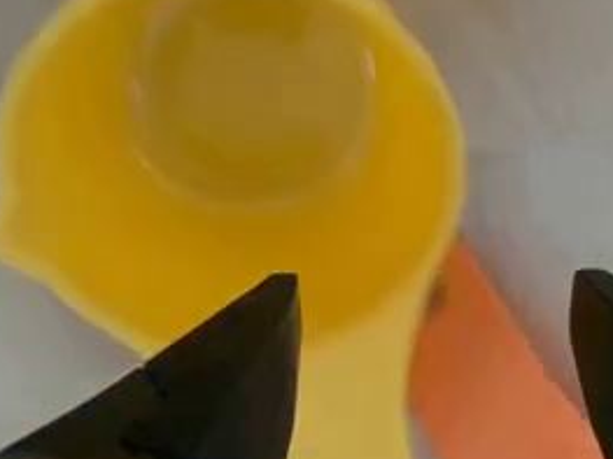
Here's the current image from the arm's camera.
[INFO] the spot at 294,231 to the spot at 201,150 dist (centimeters): 3
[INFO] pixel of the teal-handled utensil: No teal-handled utensil in this image.
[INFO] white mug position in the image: Can't see any white mug.
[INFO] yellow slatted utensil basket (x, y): Not visible.
